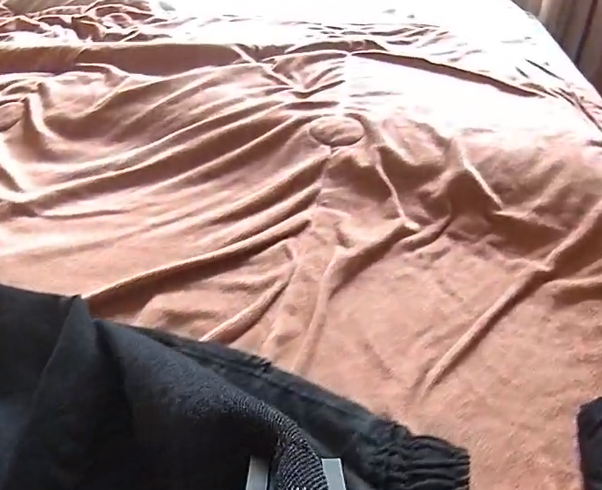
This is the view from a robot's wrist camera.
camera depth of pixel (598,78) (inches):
54.9
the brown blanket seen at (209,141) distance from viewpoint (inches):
19.9
